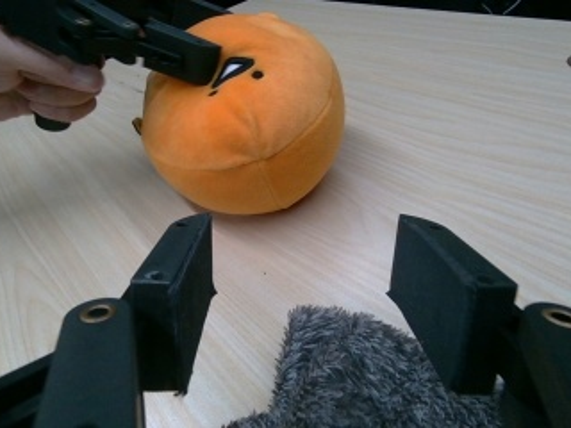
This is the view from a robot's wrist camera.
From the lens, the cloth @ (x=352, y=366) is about 14.7 cm away.
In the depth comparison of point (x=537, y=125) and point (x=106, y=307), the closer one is point (x=106, y=307).
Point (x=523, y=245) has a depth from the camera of 20.8 cm.
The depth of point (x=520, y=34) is 40.3 cm.
